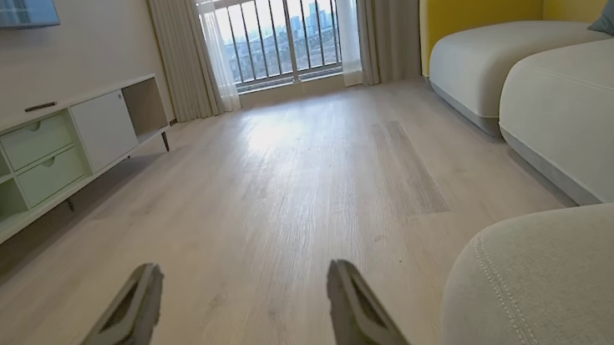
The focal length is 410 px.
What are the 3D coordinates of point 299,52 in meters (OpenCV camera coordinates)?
(-0.081, -1.040, 3.764)

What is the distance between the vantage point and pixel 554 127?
123.5 cm

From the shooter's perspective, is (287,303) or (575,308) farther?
(287,303)

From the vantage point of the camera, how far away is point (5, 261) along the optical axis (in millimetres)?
1450

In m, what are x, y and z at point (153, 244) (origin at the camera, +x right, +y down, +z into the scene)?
(-0.545, 0.257, 1.398)

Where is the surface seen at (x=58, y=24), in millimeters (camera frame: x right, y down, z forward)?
(-1377, -829, 2188)

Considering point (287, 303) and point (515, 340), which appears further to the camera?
point (287, 303)

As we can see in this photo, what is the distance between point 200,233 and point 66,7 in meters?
1.804

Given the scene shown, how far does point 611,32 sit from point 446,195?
821 mm

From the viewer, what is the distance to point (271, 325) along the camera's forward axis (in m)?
0.909

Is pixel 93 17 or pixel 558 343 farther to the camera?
pixel 93 17

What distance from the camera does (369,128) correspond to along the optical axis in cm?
233.4

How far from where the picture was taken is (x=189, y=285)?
1.115m

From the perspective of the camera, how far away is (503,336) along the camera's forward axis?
370 mm

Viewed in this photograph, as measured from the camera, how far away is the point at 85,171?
68.51 inches

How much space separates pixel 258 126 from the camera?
2.906 meters

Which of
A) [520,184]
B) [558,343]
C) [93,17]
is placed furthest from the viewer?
[93,17]

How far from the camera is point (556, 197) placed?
128.4 cm

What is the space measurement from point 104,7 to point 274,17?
1.451 metres

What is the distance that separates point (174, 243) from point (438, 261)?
832mm

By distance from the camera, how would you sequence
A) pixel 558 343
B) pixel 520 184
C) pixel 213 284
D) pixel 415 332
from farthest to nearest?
pixel 520 184 → pixel 213 284 → pixel 415 332 → pixel 558 343

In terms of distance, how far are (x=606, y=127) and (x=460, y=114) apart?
125.8cm

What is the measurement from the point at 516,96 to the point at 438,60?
1073 millimetres
